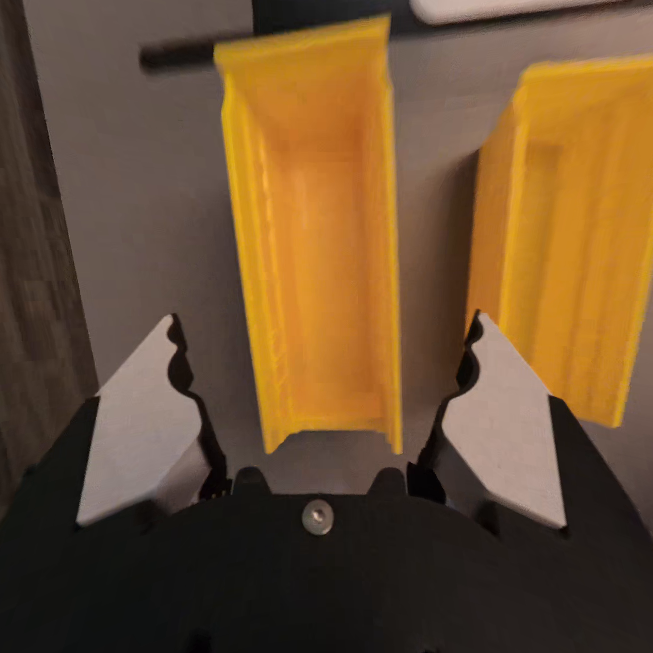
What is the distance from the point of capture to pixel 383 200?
0.635 feet

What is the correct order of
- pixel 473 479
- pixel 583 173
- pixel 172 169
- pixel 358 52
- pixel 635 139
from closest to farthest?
pixel 473 479 → pixel 358 52 → pixel 635 139 → pixel 583 173 → pixel 172 169

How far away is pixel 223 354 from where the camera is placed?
1.216ft

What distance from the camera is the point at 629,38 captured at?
26.7cm

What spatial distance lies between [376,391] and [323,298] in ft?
0.40

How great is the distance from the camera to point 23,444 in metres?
1.37

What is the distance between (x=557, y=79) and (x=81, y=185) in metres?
0.50

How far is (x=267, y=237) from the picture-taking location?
23.4 centimetres

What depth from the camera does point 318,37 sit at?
0.16 m

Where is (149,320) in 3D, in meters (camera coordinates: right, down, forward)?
(-0.240, -0.008, 0.372)

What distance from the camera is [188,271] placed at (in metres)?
0.35

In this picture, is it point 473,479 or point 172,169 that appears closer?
point 473,479

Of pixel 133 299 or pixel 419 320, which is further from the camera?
pixel 133 299

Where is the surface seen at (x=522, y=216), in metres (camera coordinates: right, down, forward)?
(0.216, -0.121, 0.302)

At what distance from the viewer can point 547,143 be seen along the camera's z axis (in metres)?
0.29

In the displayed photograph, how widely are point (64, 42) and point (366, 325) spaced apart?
1.585 feet

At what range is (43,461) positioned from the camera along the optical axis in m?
0.06

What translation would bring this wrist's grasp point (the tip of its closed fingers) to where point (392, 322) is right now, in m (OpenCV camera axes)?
(0.047, 0.011, 0.040)

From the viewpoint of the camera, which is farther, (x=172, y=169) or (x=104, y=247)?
(x=104, y=247)

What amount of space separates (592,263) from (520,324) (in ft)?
0.30

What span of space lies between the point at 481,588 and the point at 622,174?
334mm

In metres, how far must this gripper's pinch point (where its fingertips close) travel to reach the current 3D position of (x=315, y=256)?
0.18

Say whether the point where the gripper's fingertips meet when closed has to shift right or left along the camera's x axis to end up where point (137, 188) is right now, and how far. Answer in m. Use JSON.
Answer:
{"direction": "left", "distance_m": 0.235}

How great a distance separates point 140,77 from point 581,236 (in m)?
0.51

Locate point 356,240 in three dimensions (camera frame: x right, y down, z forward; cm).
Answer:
(3.4, -9.7, 31.0)

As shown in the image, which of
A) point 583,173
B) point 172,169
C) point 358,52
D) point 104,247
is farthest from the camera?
point 104,247

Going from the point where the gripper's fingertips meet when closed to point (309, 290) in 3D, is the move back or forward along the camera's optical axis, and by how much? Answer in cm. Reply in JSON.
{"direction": "forward", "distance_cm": 17.6}
